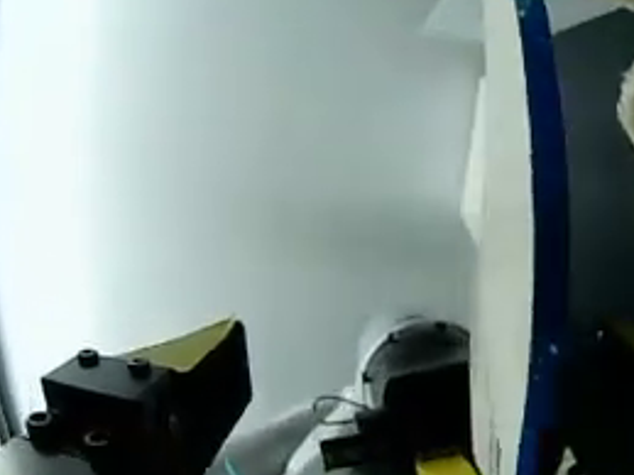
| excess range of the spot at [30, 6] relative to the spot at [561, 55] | 3.6 feet |
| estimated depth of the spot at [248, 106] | 5.1 feet |
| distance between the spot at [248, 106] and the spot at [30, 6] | 3.1 feet |
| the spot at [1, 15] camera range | 5.2 feet |
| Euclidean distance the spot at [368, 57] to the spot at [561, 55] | 3.5 feet |
